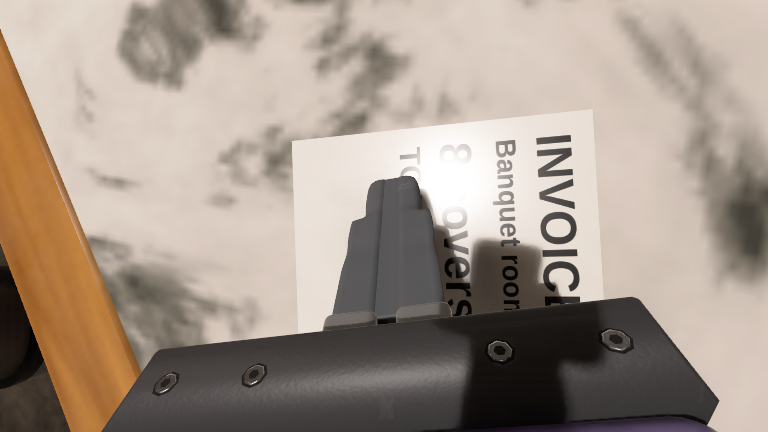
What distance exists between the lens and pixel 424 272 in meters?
0.092

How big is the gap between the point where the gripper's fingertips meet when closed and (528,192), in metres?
0.058

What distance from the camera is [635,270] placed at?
0.146 metres

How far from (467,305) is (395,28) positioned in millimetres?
136

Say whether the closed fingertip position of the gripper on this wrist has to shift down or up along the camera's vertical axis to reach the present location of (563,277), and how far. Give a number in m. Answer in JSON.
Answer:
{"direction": "down", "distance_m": 0.031}

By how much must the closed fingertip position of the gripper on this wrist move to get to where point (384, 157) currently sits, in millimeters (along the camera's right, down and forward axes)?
(-6, -24, 17)

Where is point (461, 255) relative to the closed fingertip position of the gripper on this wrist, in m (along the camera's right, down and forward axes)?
(0.029, 0.022, 0.008)

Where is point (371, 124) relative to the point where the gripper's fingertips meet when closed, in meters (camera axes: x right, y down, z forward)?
(-0.012, -0.041, 0.020)

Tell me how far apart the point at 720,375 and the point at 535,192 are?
99mm

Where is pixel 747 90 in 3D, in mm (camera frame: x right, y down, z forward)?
(142, -49, 138)

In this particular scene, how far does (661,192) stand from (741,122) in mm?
38

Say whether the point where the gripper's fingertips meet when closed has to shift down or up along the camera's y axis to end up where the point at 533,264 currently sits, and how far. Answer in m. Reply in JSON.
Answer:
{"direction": "down", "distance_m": 0.025}

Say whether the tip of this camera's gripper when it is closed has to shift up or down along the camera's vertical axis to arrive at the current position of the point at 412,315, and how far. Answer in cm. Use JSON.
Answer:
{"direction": "down", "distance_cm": 2.6}

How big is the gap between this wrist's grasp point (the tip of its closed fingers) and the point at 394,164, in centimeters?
2.6

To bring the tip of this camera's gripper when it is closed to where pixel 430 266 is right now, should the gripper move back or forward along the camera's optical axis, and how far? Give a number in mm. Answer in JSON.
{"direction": "back", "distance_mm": 60}

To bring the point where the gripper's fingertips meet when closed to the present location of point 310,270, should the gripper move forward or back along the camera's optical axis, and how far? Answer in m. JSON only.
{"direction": "forward", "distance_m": 0.025}

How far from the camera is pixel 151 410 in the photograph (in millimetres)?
62

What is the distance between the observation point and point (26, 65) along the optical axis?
0.751 ft

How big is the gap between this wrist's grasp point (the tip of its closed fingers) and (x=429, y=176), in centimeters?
2.4

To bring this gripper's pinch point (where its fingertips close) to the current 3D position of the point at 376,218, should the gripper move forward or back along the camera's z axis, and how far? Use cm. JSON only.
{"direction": "back", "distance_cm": 3.4}
